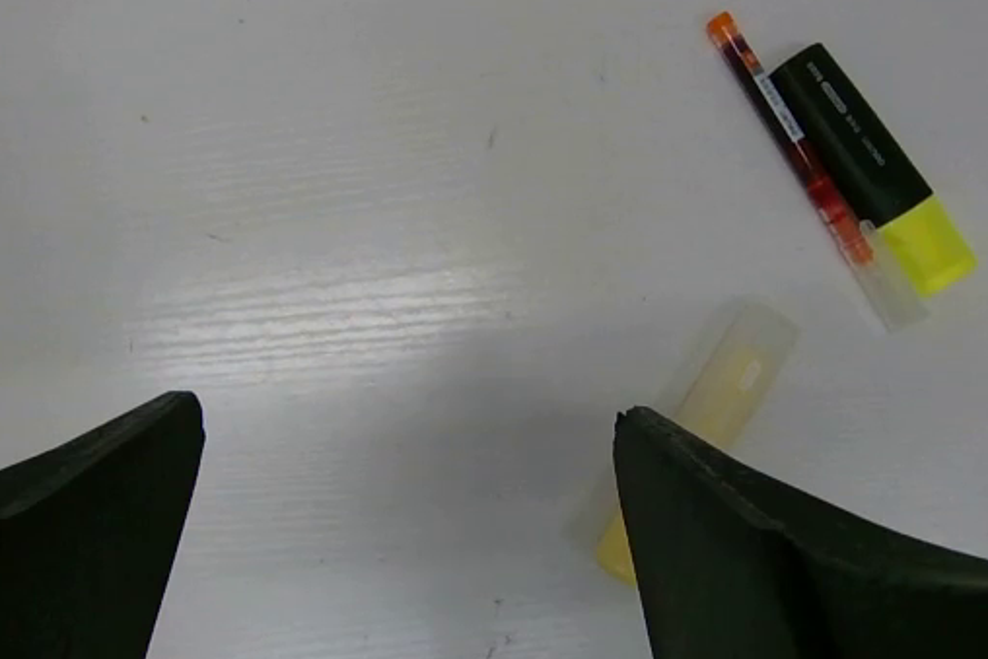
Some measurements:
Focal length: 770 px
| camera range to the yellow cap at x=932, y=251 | 284 mm |
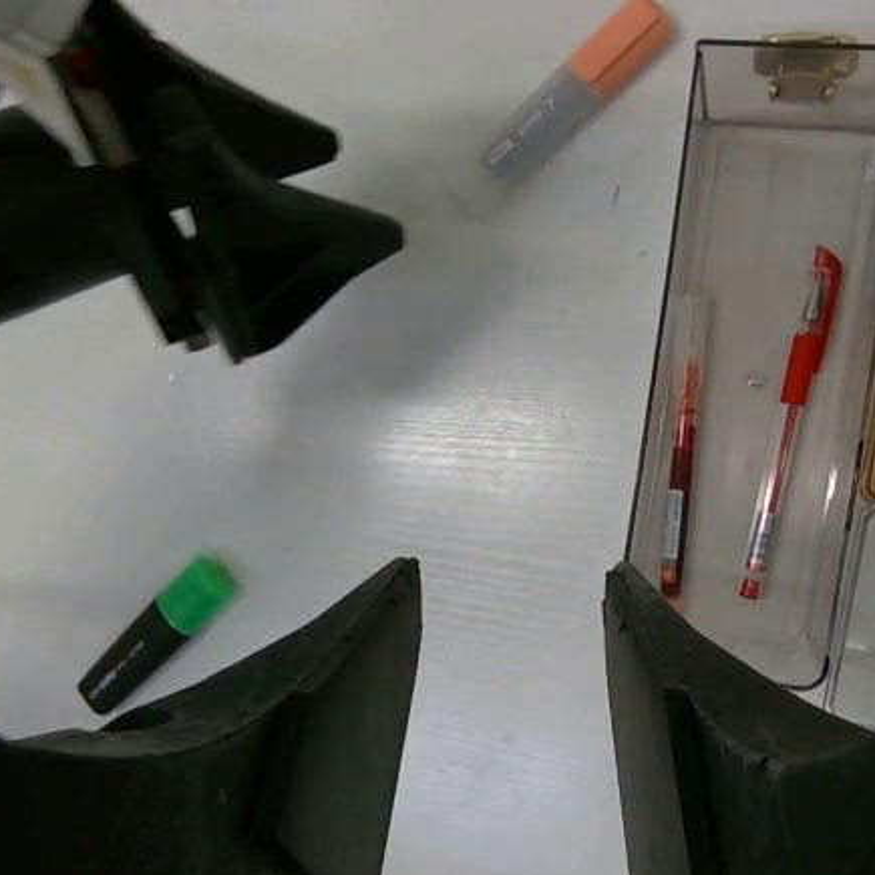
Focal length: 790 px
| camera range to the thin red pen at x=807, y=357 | 328 mm |
